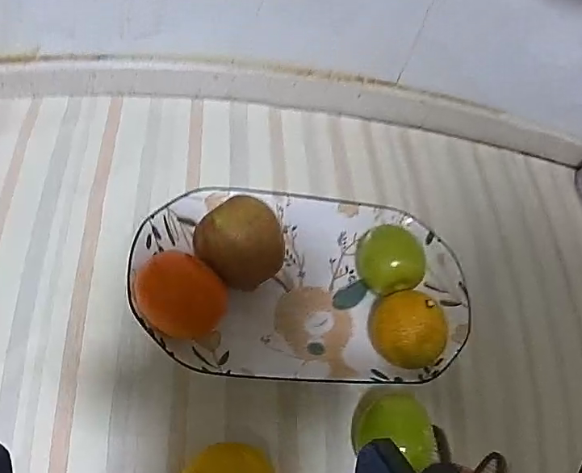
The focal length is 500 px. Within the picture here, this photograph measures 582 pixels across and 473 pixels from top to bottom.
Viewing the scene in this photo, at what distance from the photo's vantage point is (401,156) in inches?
20.70

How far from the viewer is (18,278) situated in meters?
0.35

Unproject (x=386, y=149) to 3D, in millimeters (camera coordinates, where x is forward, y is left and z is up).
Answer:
(525, -105, 94)

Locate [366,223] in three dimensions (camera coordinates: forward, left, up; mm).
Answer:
(437, -67, 12)

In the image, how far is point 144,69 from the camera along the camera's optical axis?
0.46m

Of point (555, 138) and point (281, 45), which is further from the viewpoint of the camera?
point (555, 138)

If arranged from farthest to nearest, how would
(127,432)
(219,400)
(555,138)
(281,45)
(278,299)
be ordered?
(555,138) → (281,45) → (278,299) → (219,400) → (127,432)

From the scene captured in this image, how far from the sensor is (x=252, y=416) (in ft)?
1.11

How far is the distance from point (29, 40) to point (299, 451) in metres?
0.45

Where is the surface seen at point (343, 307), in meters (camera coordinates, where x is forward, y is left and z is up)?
(0.398, -0.043, -0.057)

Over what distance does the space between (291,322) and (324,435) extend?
0.09m

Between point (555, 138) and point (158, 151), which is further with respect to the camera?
point (555, 138)

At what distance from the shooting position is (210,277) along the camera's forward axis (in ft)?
1.08

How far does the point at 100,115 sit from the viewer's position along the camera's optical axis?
0.47 m

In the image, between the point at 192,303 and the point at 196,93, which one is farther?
the point at 196,93

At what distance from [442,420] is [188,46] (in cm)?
41.2

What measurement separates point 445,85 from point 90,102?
383mm

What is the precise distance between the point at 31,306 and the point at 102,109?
227 millimetres

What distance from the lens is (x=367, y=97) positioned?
0.52m

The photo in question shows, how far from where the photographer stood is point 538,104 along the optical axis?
1.779 ft

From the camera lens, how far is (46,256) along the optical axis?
1.210 ft

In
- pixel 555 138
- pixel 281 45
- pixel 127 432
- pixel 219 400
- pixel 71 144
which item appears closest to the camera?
pixel 127 432

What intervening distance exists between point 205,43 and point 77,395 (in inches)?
13.60
